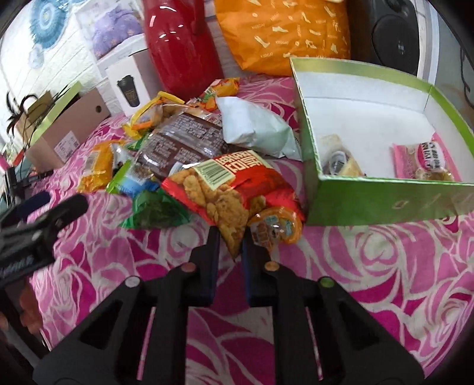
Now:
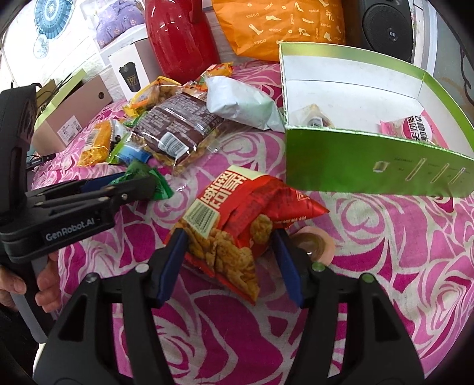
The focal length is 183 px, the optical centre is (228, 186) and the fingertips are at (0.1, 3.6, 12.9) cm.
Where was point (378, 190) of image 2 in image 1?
[393, 220]
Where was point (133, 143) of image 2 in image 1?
[138, 173]
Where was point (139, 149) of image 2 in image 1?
[145, 179]
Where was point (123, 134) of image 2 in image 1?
[126, 160]
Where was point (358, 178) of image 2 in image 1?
[377, 214]
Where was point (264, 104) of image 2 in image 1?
[281, 132]
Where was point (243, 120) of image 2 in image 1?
[259, 148]
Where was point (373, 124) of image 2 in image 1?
[386, 148]
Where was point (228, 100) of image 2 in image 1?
[245, 128]
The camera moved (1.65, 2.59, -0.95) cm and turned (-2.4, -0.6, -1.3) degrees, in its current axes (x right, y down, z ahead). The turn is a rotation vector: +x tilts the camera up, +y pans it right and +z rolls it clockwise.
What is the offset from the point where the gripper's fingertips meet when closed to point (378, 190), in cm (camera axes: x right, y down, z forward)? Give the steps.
Same point in image 1: (393, 220)
Lens distortion: too large to triangulate
Depth by eye ~ 11.6 cm
Right of the camera ~ 12.6 cm
Down from the camera ~ 0.3 cm
Offset = (right, down, depth) - fingertips = (12.6, 0.3, 11.6) - (0.1, 3.6, 12.9) = (12.5, -3.3, -1.3) cm
Would closing now pinch that exact spot? no
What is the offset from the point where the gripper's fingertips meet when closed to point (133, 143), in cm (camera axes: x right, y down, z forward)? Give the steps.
Same point in image 1: (138, 173)
Lens distortion: too large to triangulate
Depth by eye ~ 19.2 cm
Right of the camera ~ -11.4 cm
Down from the camera ~ -5.1 cm
Offset = (right, down, depth) - fingertips = (-11.4, -5.1, 19.2) - (0.1, 3.6, 12.9) = (-11.5, -8.7, 6.3) cm
Would closing now pinch that exact spot? no
